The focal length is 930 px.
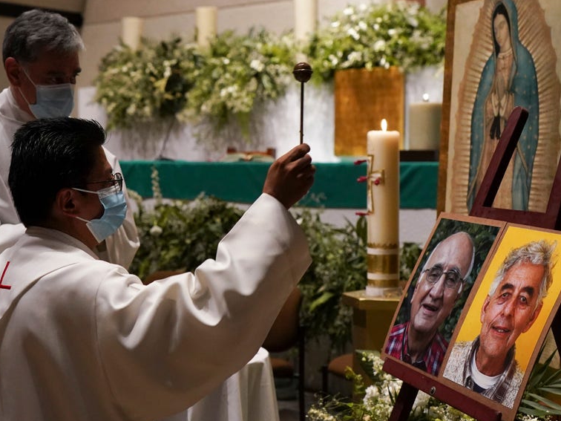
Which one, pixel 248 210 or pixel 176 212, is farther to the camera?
pixel 176 212

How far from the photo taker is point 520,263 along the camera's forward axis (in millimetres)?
2341

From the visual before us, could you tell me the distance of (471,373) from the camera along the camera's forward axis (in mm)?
2323

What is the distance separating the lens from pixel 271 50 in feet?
23.3

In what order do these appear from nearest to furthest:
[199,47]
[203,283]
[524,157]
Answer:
[203,283]
[524,157]
[199,47]

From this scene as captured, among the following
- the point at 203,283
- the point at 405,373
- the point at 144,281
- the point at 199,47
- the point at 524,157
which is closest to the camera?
the point at 203,283

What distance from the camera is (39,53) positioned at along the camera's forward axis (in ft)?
9.67

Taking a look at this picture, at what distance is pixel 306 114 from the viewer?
6967mm

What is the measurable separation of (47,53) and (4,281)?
1208 millimetres

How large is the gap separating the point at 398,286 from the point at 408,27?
333 centimetres

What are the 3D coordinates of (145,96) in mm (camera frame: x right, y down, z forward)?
(-1103, -931, 7631)

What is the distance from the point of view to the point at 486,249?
2.49 m

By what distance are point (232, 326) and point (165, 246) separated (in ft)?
13.6

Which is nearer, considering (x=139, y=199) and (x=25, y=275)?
(x=25, y=275)

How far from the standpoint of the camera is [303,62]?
188 cm

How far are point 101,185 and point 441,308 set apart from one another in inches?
41.2

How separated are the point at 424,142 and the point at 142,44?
3.65 m

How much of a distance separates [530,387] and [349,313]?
2464 millimetres

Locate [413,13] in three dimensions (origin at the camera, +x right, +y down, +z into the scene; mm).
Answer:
(947, -1397, 6627)

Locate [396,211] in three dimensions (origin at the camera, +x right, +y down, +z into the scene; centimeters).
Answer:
(43, 1, 347)

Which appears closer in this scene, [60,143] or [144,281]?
[60,143]

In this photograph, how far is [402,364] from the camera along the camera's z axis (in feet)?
8.53

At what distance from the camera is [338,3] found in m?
9.30
